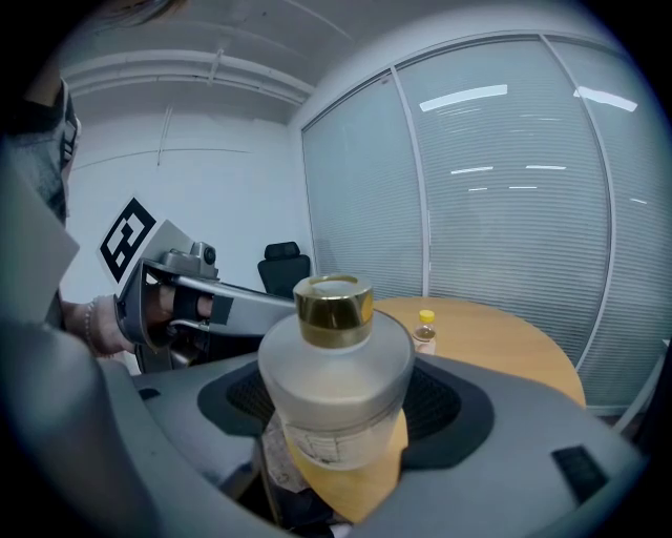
Q1. How far is the point at (467,268) from where the picture was taken?
A1. 73.3 centimetres

Q2. What distance is the point at (457,232) from the camera at?
A2. 74.1 centimetres

Q3. How far apart are the bottle seen at (424,330) and the container seen at (336,388) in real space, point to point?
A3. 41.7 centimetres

Q4. I'd like the distance from the camera to the container seen at (336,388).
A4. 4.0 centimetres

Q5. From where the camera sits, does the bottle seen at (424,330) lie nearer than the point at (382,304)?
A5. yes

Q6. What's the distance from my viewpoint to the point at (310,219)?
A6. 156.1 centimetres

Q7. Depth estimate for the point at (279,216), please.
A7. 156.2 centimetres

